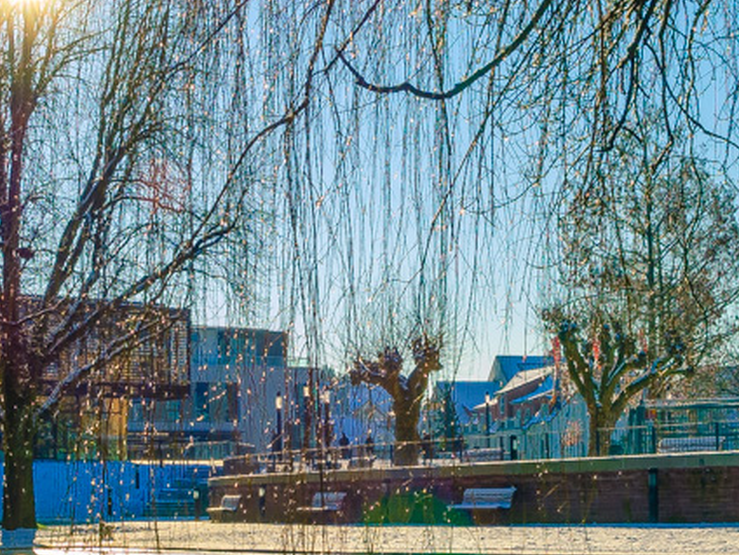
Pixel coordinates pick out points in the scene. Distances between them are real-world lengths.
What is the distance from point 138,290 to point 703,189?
7.56 feet

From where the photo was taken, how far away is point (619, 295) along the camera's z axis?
15.7 ft

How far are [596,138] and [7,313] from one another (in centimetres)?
232

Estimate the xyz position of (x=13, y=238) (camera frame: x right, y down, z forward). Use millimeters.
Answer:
(-1372, -150, 4357)

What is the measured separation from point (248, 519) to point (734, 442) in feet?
55.8

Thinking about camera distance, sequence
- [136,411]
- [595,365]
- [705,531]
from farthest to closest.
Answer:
[595,365] → [705,531] → [136,411]

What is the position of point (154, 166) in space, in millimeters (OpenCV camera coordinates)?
(-695, -353, 3692)

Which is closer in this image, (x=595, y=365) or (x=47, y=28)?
(x=47, y=28)

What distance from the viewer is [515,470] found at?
87.2 feet

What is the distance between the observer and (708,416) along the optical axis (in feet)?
110

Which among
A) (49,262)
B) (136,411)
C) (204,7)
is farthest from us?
(49,262)

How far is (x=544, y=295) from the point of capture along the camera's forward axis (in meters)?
4.01

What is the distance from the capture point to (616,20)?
477 cm

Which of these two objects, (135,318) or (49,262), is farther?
(49,262)

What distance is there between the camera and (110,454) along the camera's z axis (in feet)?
13.2

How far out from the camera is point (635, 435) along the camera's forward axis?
28985 mm

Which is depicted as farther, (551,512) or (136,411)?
(551,512)

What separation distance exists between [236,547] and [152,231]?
18.8 metres

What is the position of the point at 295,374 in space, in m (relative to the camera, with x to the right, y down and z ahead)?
(-0.23, 0.30, 3.53)

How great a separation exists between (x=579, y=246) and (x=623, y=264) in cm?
17

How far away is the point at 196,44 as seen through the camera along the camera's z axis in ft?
11.4

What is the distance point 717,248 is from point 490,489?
73.1 feet

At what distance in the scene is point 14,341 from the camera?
3.93m
